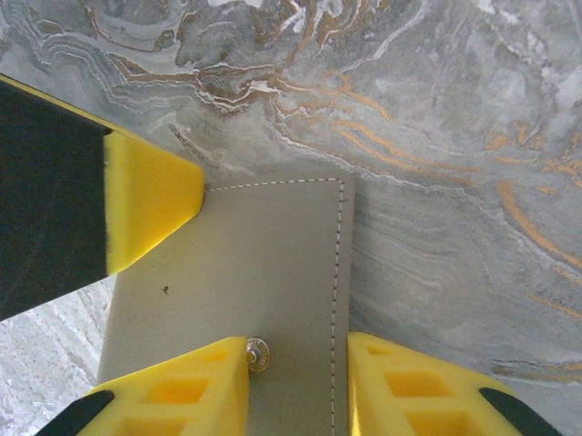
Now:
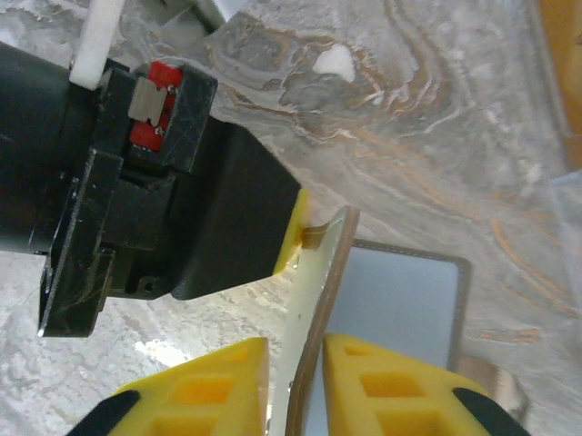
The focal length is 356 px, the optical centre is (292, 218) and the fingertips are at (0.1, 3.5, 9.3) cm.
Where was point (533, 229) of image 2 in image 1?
[575, 189]
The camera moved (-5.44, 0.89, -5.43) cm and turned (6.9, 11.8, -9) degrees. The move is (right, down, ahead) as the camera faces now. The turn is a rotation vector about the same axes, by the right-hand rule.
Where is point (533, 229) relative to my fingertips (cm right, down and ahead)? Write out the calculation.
Match in image 1: (575, 189)
Lens distortion: small
With the camera's turn undone = (575, 189) rotated by (-6.9, -11.8, 9) degrees = (470, 267)
Shift in x = 470 - 533 = -63 px
Pixels from centre = 470 - 292 = 178 px
Depth = (focal length × move right - pixels from centre × move ahead) / shift = (356 × (-5.44) - 178 × (-5.43)) / (-63) = (-1936.64 - (-966.54)) / (-63) = -970.1 / (-63) = 15.4 cm
Right of the camera ≈ 10.6 cm
Down from the camera ≈ 0.5 cm
Offset = (right, down, depth) - fingertips = (10.6, 0.5, 15.4) - (0.1, 3.5, 9.3) = (10.5, -3.0, 6.1) cm
Would the fingertips close on that exact spot? no
